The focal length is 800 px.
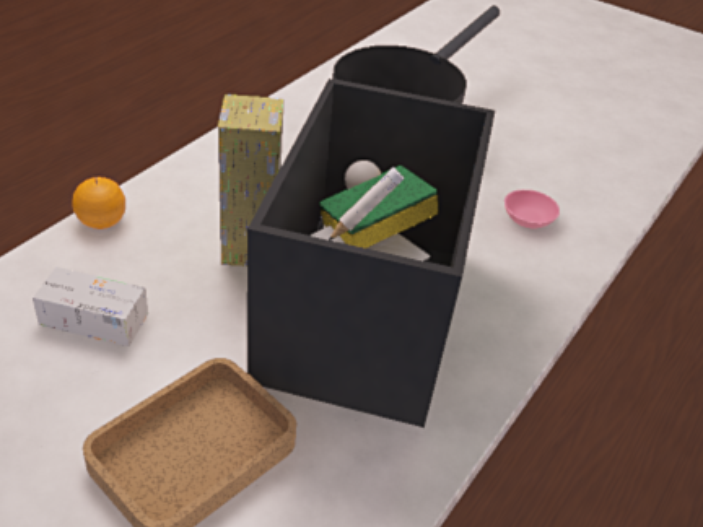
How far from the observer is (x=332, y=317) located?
0.787m

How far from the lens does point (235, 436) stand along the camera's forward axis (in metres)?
0.825

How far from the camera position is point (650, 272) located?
101.79 inches

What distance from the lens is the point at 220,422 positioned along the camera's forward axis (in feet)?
2.745

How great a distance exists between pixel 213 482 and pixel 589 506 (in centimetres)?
137.8

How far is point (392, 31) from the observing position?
1.565 m

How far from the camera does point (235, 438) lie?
823 millimetres

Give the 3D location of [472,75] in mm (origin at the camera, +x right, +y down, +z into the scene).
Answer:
(217, -338, 1460)

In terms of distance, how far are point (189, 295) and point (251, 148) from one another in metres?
0.202

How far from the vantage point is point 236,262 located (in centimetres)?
101.9

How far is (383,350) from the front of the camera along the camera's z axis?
0.799m

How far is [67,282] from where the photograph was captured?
0.910m

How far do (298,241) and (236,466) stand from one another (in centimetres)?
24.1

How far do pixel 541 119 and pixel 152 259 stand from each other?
70.9 centimetres

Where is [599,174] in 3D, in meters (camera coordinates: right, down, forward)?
(0.380, -0.136, 1.255)

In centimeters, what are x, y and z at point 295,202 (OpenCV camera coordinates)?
(-6.2, -6.7, 88.2)

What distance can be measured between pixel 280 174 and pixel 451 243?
1.097 feet

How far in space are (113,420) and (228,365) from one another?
13.4 centimetres
